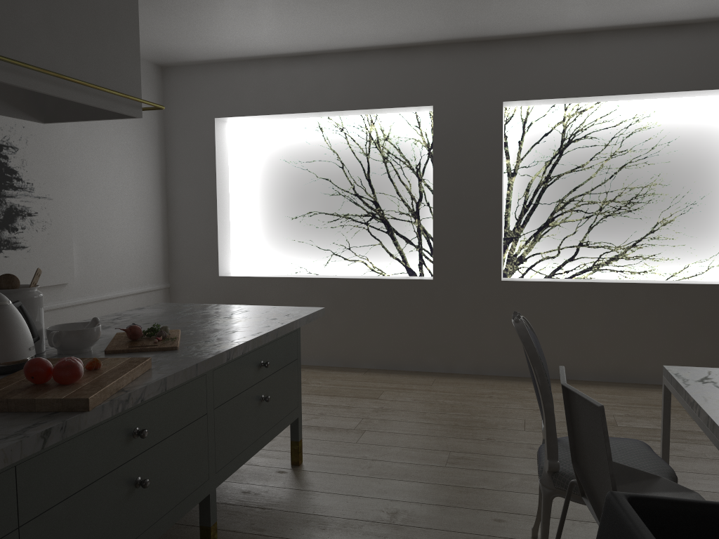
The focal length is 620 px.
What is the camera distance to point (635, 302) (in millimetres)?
4232

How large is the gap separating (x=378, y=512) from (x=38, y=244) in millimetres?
2625

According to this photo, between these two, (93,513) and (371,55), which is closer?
(93,513)

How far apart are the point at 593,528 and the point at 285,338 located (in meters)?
1.40

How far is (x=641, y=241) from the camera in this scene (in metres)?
4.57

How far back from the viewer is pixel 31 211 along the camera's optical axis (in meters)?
3.66

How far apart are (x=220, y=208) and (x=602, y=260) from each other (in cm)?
300

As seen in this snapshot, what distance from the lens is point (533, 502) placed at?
2.48 meters

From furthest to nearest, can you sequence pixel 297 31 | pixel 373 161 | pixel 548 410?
1. pixel 373 161
2. pixel 297 31
3. pixel 548 410

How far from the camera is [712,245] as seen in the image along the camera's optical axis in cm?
445

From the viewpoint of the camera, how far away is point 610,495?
1216mm

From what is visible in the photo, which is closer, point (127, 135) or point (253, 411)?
point (253, 411)

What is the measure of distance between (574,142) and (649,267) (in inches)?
42.0

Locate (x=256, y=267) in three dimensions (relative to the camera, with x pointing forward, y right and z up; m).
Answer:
(5.39, -0.89, 0.02)

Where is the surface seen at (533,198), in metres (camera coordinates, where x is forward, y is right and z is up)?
(4.75, 1.32, 0.54)

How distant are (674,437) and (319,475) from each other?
6.06ft

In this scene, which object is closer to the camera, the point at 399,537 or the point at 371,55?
the point at 399,537

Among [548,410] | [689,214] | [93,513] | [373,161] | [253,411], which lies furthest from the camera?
[373,161]

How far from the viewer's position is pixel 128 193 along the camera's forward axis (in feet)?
15.1

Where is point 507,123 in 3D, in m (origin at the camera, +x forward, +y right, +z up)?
(4.75, 1.13, 1.12)

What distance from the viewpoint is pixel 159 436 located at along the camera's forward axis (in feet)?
5.81

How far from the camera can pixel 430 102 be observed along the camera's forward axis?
177 inches

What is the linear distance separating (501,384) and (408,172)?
1824 millimetres
